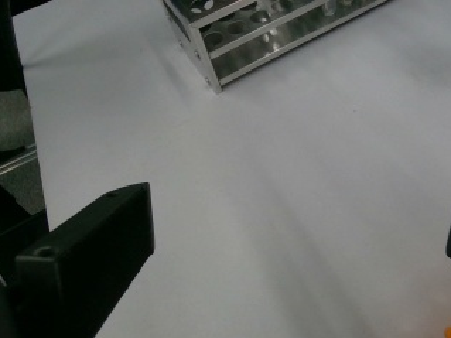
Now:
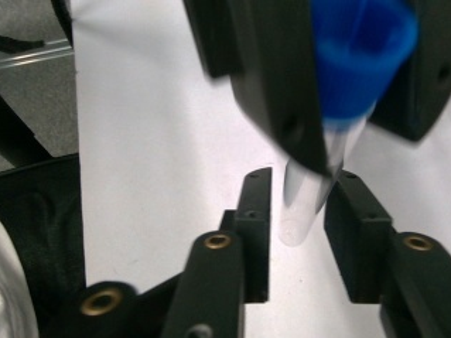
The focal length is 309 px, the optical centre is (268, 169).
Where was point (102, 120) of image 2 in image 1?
[53, 131]
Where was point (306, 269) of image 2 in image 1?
[223, 180]
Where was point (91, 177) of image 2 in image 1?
[48, 170]
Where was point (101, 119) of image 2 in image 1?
[52, 131]
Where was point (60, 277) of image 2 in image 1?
hidden
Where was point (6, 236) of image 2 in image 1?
out of view
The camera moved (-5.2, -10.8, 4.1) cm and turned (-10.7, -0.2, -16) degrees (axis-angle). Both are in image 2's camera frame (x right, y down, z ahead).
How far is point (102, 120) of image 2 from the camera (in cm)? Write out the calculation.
Match in image 1: (53, 131)
Lens distortion: small
Without the rotation = (53, 131) rotated by (10.7, 0.2, 16) degrees = (70, 9)
Parallax in y = 9 - 120 = -111 px
Pixels from centre = 9 - 169 = -160 px
Depth = (focal length * move down - pixels from centre * move ahead) / parallax = (309 * (-10.8) - (-160) * 4.1) / (-111) = (-3337.2 - (-656)) / (-111) = -2681.2 / (-111) = 24.2 cm
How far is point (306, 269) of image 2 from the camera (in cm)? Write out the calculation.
Match in image 1: (223, 180)
Lens distortion: small
Without the rotation = (223, 180) rotated by (10.7, 0.2, 16) degrees = (230, 110)
Parallax in y = 110 - 269 = -159 px
Pixels from centre = 110 - 169 = -59 px
Depth = (focal length * move down - pixels from centre * move ahead) / parallax = (309 * (-10.8) - (-59) * 4.1) / (-159) = (-3337.2 - (-241.9)) / (-159) = -3095.3 / (-159) = 19.5 cm
